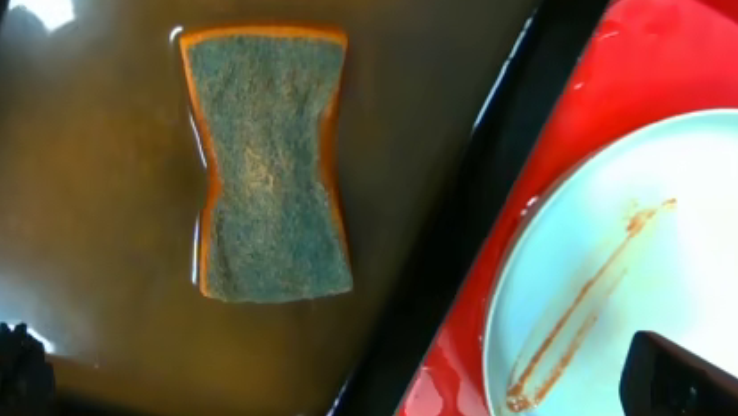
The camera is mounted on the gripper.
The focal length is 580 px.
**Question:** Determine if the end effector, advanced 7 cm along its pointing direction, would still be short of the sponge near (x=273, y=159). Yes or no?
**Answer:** Yes.

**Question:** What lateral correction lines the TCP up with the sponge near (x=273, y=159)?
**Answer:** Left by 2.1 cm.

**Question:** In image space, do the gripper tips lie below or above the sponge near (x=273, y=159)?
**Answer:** Below.

